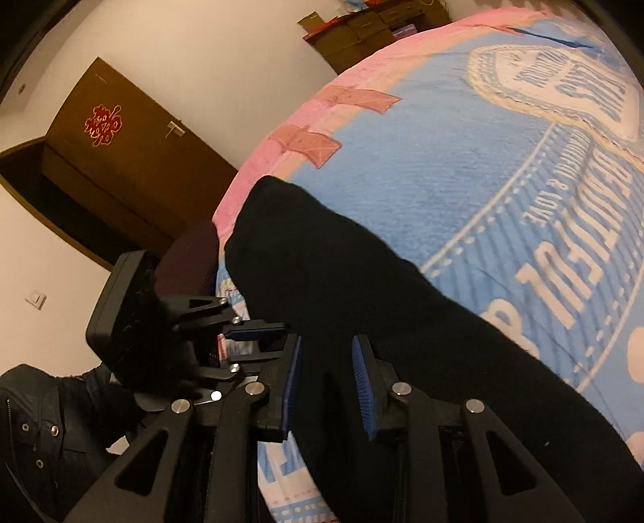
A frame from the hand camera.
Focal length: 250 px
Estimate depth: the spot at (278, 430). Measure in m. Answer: Around 0.062 metres.
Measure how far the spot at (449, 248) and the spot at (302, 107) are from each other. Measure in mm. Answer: Around 450 millimetres.
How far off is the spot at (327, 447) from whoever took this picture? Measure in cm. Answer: Around 13.6 centimetres.
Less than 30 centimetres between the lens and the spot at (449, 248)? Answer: Yep.
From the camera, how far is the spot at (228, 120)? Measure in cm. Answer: Around 155.5 centimetres.
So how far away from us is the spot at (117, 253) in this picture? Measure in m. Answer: Around 1.633 metres.
